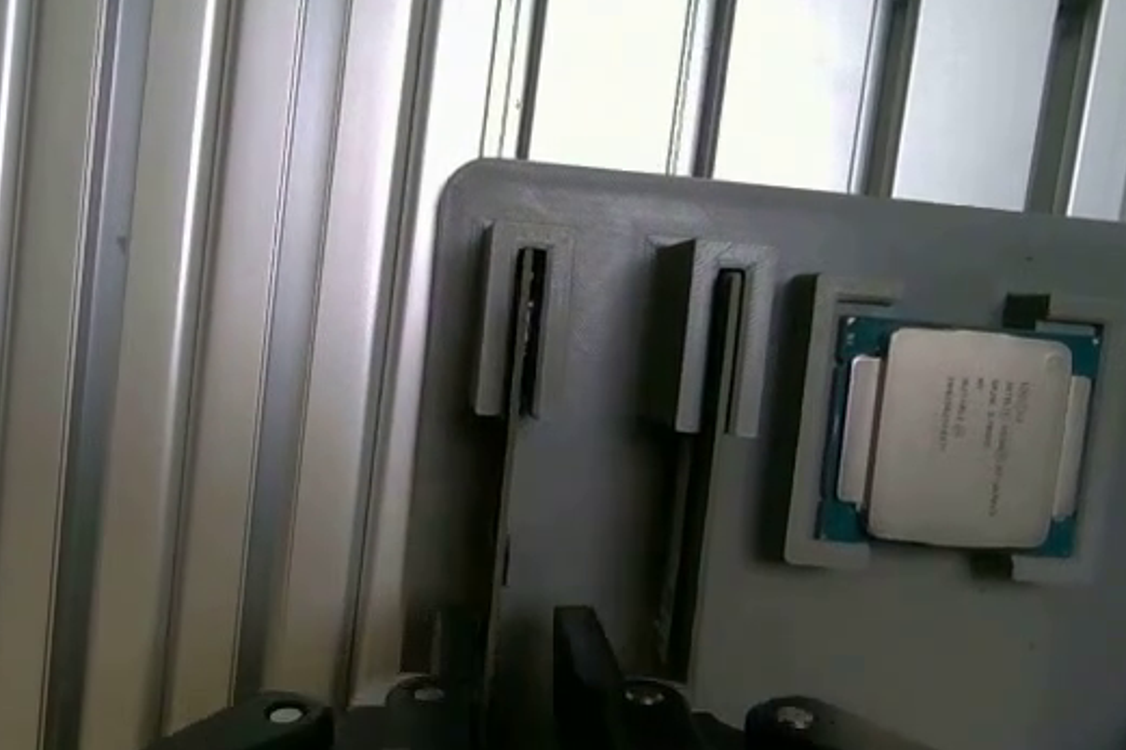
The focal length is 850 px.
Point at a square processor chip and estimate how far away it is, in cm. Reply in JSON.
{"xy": [956, 433], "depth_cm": 16.6}
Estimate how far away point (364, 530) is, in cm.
18.5
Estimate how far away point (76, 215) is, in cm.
17.9
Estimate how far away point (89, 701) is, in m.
0.184
